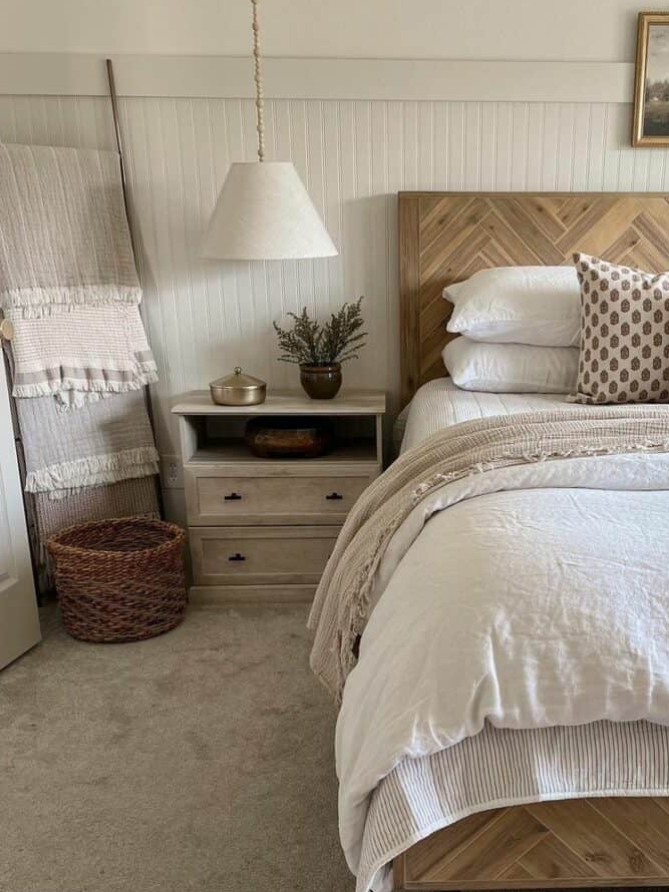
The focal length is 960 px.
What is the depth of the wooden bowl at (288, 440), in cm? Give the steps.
Edges: (245, 437), (331, 437)
Physical size ≈ 27.5 cm
Size in the image = 331 − 245 = 86 px
Distance from the camera = focal length × physical size / size in the image = 960 × 27.5 / 86 = 307.0 cm
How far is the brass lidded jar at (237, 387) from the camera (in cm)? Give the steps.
Edges: (209, 387), (266, 387)
Physical size ≈ 18.2 cm
Size in the image = 266 − 209 = 57 px
Distance from the camera = focal length × physical size / size in the image = 960 × 18.2 / 57 = 306.5 cm
